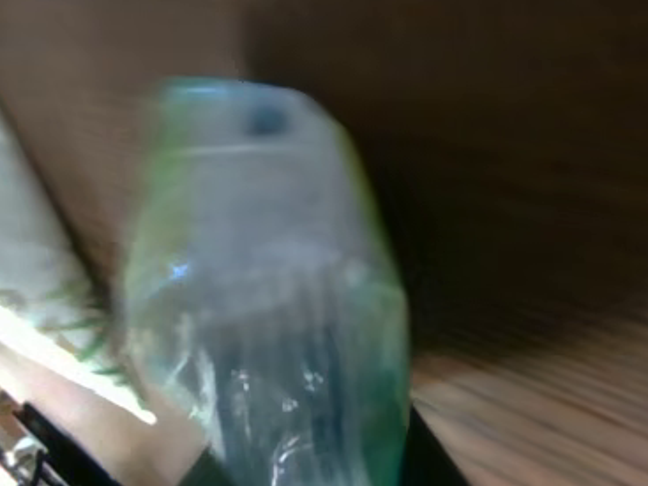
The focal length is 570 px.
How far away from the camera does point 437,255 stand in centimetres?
8.5

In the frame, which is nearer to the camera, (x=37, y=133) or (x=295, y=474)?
(x=295, y=474)

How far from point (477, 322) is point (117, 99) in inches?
3.43

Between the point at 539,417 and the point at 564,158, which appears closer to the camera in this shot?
the point at 564,158

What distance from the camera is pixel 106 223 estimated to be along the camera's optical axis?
16.6 cm

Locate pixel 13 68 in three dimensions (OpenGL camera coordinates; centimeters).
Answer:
(-8.3, 4.7, -15.0)

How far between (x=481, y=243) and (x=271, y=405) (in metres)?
0.035

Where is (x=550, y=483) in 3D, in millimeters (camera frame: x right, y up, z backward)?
(38, -41, -98)

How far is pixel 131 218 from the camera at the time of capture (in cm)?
15.1

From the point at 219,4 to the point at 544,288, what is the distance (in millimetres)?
62

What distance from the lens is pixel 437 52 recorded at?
6.5 centimetres

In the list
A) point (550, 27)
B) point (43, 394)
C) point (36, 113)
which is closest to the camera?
point (550, 27)

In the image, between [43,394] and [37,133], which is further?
[43,394]

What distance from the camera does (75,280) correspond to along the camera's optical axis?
0.188 meters

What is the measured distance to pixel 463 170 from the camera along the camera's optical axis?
0.073m

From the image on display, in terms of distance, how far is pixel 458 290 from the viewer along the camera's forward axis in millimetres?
86

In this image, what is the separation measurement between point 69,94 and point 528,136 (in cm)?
11.3

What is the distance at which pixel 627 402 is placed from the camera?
7.7 centimetres

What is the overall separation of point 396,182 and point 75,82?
0.290ft

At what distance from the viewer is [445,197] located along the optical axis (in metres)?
0.077

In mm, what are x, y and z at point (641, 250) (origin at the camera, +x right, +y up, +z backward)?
(35, -1, -63)

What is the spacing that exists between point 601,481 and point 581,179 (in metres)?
0.053

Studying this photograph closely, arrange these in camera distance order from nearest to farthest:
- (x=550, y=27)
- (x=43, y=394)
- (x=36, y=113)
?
(x=550, y=27), (x=36, y=113), (x=43, y=394)
